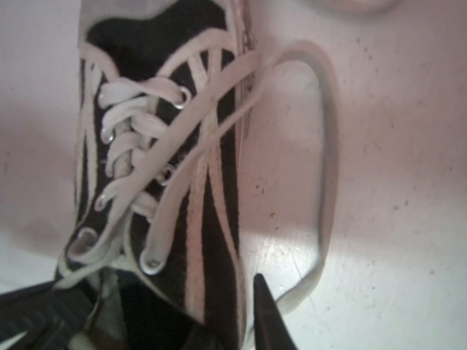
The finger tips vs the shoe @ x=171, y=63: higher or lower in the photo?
Lower.
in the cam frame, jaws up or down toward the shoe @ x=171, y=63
Up.
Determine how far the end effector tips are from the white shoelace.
6.5cm.
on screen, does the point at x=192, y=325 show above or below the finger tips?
Below.
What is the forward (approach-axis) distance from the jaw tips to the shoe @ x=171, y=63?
3.2cm.
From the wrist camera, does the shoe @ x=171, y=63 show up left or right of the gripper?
Left.
